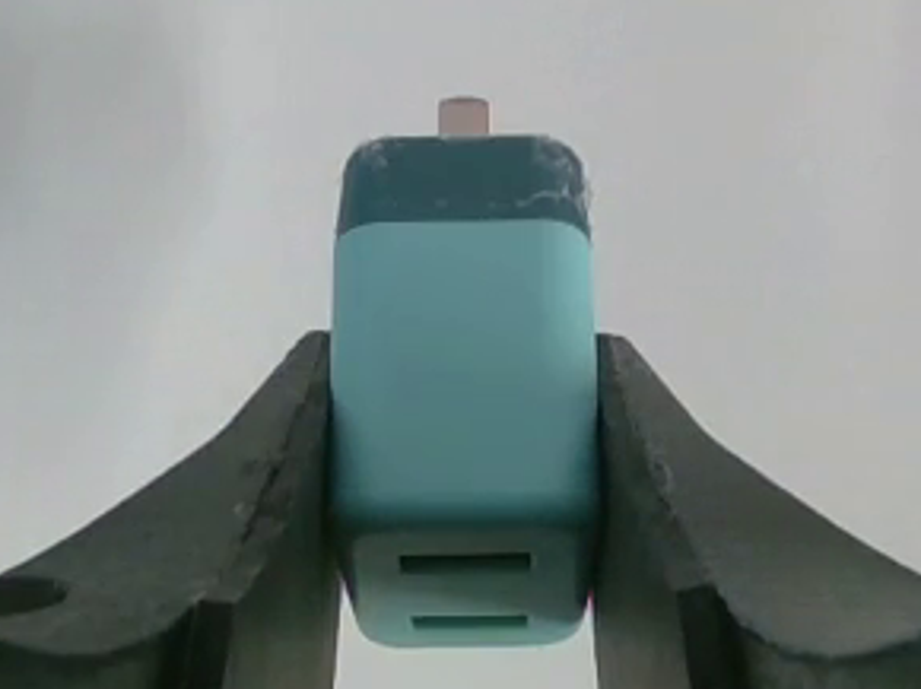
1. depth of the teal plug
12.4 cm.
2. Let me know the length of the teal plug.
5.4 cm.
3. For the teal plug, is its width over 1 cm?
Yes.
